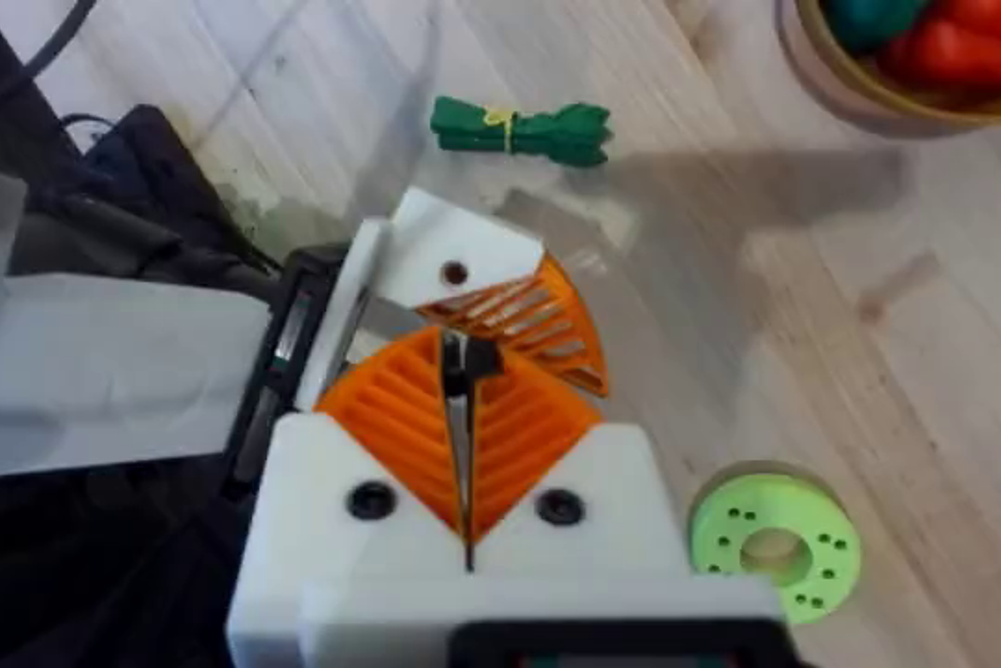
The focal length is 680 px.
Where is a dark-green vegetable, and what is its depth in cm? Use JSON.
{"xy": [519, 127], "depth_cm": 37.1}
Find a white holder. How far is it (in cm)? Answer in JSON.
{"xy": [418, 244], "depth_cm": 23.3}
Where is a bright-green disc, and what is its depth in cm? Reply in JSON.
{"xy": [773, 544], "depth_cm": 39.5}
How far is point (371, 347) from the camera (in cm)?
44.3
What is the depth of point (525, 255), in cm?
22.8
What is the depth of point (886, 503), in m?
0.382
